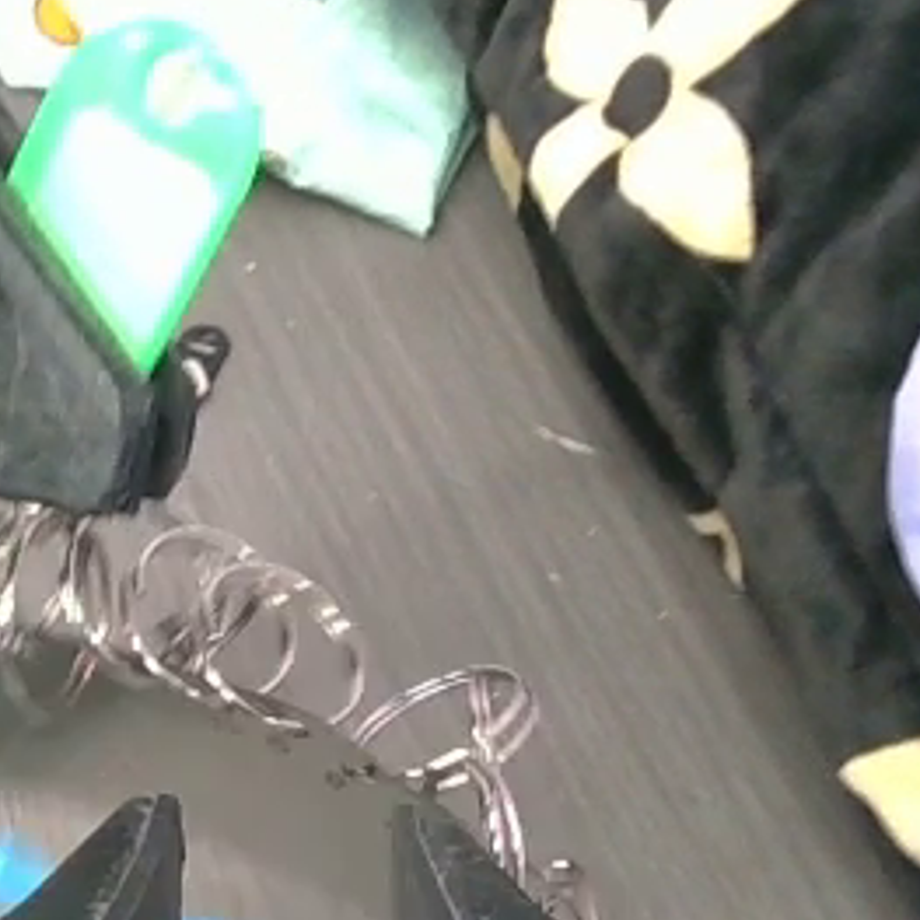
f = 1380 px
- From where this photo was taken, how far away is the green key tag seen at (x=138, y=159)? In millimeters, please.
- 128 mm
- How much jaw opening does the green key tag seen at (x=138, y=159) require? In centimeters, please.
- 2.1 cm
